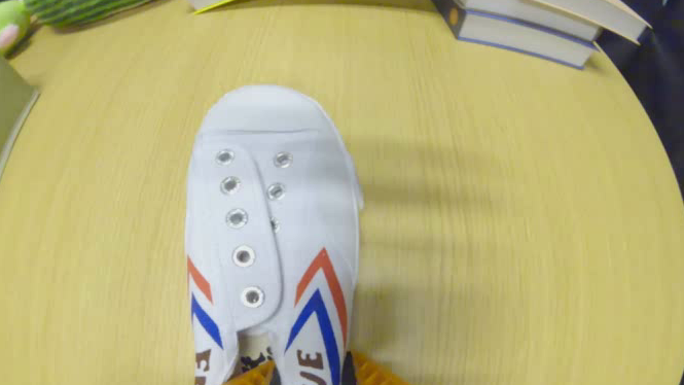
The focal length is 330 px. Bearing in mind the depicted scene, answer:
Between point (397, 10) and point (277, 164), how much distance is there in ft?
0.782

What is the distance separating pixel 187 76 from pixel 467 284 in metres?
0.254

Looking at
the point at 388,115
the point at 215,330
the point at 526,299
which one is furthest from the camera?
the point at 388,115

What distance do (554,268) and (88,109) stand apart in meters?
0.374

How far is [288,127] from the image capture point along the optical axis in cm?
17.2

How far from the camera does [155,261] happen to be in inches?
6.30

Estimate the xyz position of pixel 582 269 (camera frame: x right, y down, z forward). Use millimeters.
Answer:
(162, 50, 169)

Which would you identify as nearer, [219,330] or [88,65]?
[219,330]

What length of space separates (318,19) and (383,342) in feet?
0.957

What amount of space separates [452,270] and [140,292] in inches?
6.80

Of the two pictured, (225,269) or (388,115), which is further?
(388,115)

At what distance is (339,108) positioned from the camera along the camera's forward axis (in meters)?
0.210

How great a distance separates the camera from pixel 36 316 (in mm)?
134

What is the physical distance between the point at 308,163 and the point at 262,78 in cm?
10.6

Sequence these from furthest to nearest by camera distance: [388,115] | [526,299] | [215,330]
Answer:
[388,115] → [526,299] → [215,330]

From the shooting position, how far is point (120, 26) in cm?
27.9

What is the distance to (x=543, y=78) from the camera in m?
0.245

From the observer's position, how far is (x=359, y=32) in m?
0.252

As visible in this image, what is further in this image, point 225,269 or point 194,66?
point 194,66

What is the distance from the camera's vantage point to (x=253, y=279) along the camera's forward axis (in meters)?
0.135

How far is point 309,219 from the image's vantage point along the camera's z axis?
148 millimetres

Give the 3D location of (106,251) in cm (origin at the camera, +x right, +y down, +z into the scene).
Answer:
(-14.2, 3.7, 16.1)

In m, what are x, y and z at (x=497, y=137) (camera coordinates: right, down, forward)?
(0.107, -0.046, 0.208)
